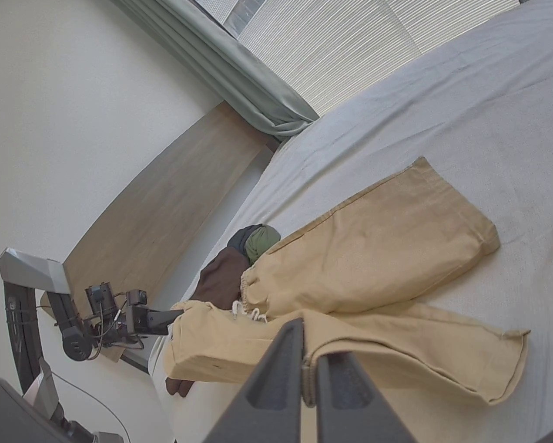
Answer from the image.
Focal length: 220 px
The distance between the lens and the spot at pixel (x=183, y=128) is 1174 mm.
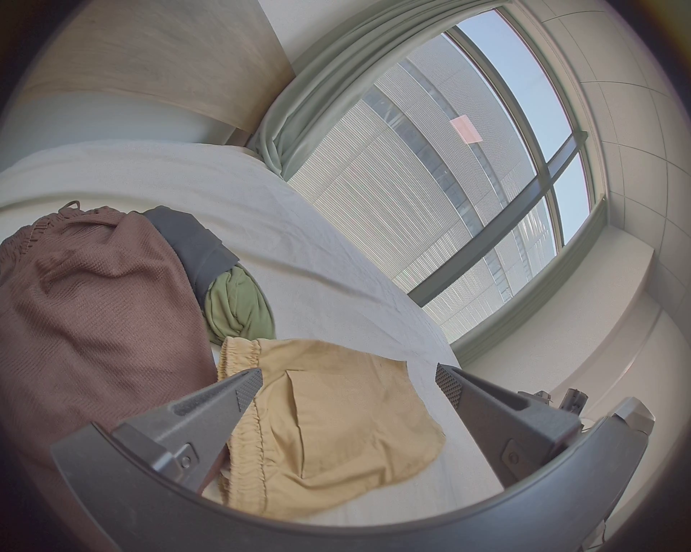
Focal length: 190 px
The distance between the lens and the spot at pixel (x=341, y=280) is 583 mm.
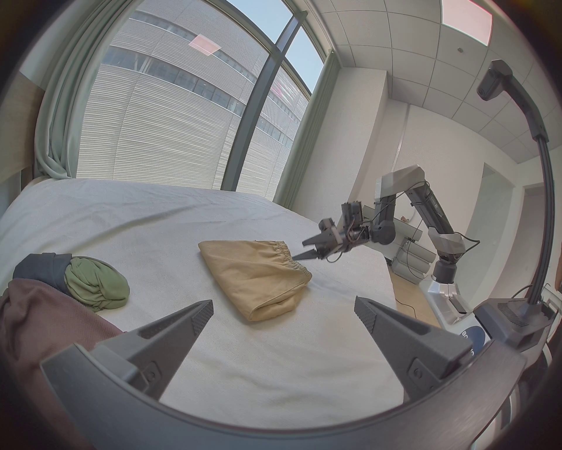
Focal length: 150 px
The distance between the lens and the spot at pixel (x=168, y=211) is 517 mm.
